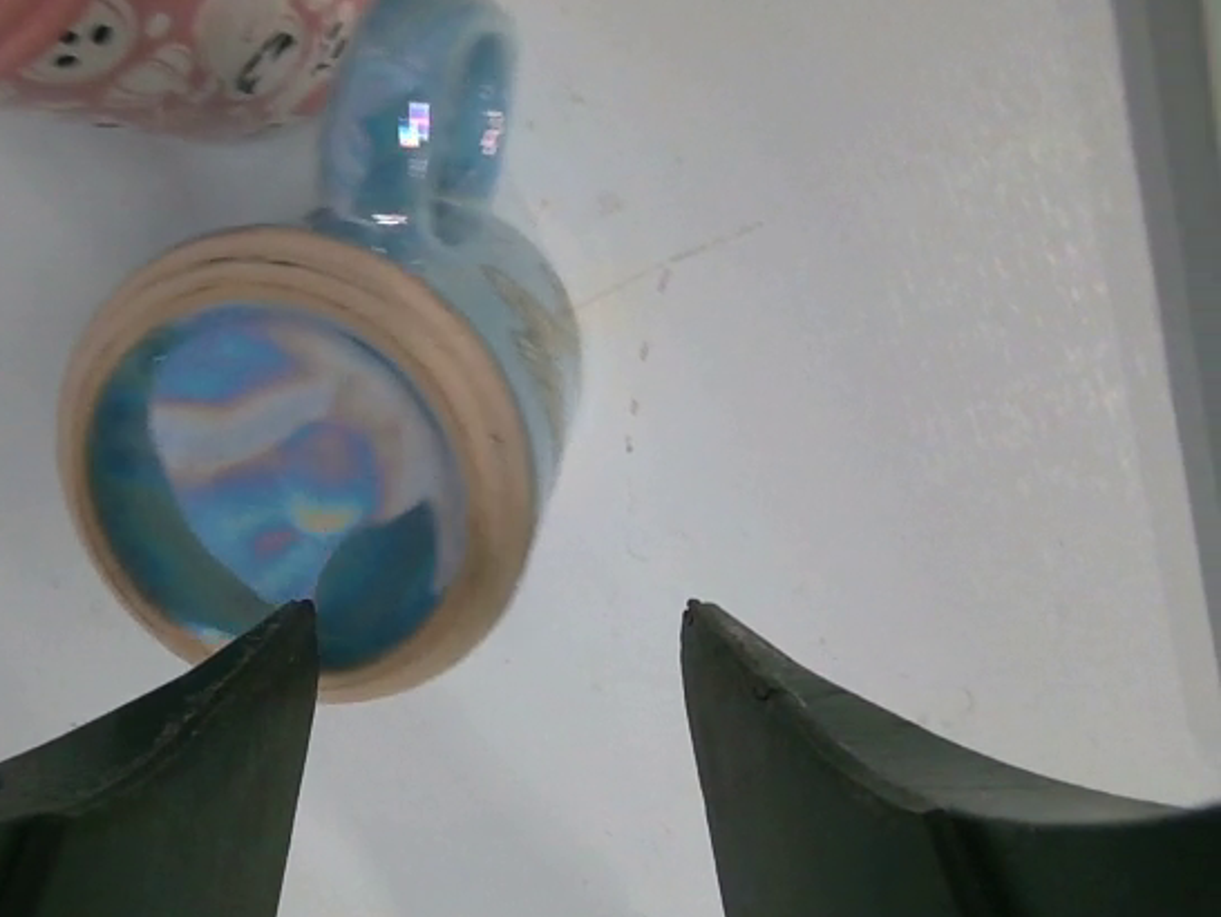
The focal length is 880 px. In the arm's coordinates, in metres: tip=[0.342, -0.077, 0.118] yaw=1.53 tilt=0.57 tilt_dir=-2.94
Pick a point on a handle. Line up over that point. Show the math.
Handle: at (412, 135)
Spot straight below the gripper: (502, 625)
Offset right in the picture ≈ -0.015 m
Offset up in the picture ≈ 0.078 m
Picture right, in the arm's axes = (cos(yaw), sin(yaw)) = (cos(1.53), sin(1.53)) = (0.041, 0.999)
Picture up, in the arm's axes = (-sin(yaw), cos(yaw)) = (-0.999, 0.041)
Move = offset right * picture right + offset up * picture up = -0.015 * (0.041, 0.999) + 0.078 * (-0.999, 0.041) = (-0.079, -0.012) m
New position = tip + move = (0.342, -0.077) + (-0.079, -0.012) = (0.263, -0.089) m
Length of the move = sqrt((-0.079)^2 + (-0.012)^2) = 0.080 m
Already lined up (within 0.02 m)? 0.080 >= 0.02, so no
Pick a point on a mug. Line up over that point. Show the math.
Mug: at (318, 412)
Spot straight below the gripper: (502, 625)
Offset right in the picture ≈ -0.028 m
Offset up in the picture ≈ 0.038 m
Picture right, in the arm's axes = (cos(yaw), sin(yaw)) = (cos(1.53), sin(1.53)) = (0.041, 0.999)
Picture up, in the arm's axes = (-sin(yaw), cos(yaw)) = (-0.999, 0.041)
Move = offset right * picture right + offset up * picture up = -0.028 * (0.041, 0.999) + 0.038 * (-0.999, 0.041) = (-0.039, -0.026) m
New position = tip + move = (0.342, -0.077) + (-0.039, -0.026) = (0.303, -0.103) m
Length of the move = sqrt((-0.039)^2 + (-0.026)^2) = 0.047 m
Already lined up (within 0.02 m)? 0.047 >= 0.02, so no
